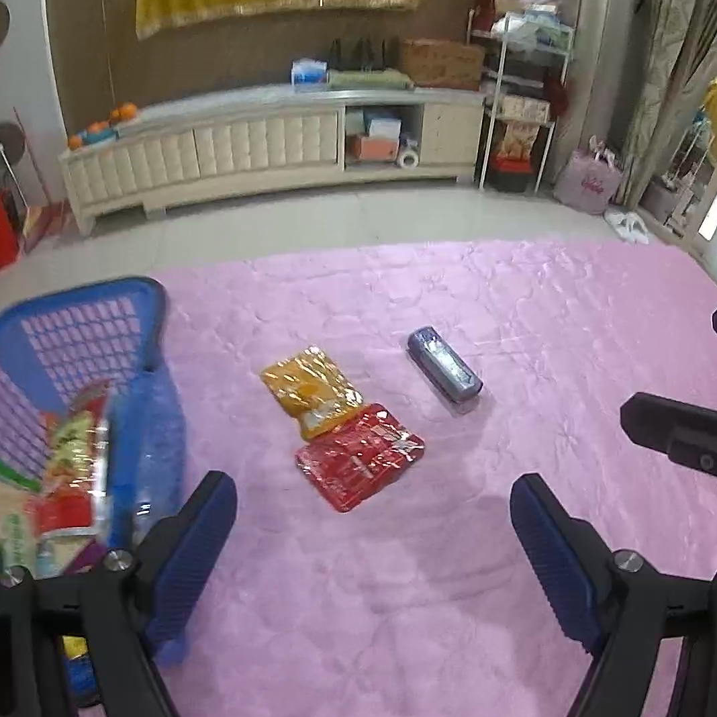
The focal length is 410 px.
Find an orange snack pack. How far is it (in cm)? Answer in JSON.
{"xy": [307, 387], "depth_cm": 34.0}
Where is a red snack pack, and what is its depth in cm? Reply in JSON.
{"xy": [361, 454], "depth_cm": 30.0}
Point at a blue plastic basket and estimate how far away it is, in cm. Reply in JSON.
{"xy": [69, 330], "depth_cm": 25.3}
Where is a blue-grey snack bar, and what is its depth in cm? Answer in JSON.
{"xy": [444, 368], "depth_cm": 34.8}
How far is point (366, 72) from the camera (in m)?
1.29
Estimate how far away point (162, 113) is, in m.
1.17
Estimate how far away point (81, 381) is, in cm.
28.5
